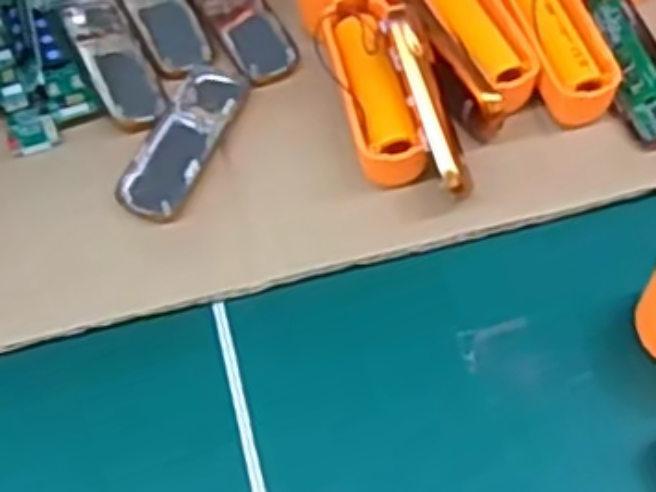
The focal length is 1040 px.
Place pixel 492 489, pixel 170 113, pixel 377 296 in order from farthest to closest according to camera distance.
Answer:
pixel 170 113 → pixel 377 296 → pixel 492 489

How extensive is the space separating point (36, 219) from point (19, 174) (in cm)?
2.5

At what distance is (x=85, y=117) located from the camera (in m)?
0.461

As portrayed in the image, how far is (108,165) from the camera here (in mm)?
446

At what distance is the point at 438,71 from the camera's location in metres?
0.442

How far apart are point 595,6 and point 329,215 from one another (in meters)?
0.155

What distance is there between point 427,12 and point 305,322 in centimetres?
14.8

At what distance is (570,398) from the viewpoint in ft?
1.278

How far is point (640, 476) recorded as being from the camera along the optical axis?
1.228 feet

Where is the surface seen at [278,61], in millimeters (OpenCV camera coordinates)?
(-22, -83, 474)

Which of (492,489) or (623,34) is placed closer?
(492,489)

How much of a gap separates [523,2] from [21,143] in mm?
229

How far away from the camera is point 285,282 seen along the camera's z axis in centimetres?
41.9

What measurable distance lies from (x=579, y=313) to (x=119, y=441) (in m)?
0.185

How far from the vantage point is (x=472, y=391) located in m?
0.395

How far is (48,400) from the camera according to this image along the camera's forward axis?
402mm

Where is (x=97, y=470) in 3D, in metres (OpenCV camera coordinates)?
(-0.086, 0.084, 0.390)

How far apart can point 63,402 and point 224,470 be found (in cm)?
7.0

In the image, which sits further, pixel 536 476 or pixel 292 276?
pixel 292 276

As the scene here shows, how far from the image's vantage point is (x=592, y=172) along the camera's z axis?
17.21 inches

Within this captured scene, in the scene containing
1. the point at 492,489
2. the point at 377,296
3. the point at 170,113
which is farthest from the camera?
the point at 170,113

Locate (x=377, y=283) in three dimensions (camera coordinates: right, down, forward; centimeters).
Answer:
(2.1, 1.5, 42.0)

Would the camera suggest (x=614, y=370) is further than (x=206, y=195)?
No
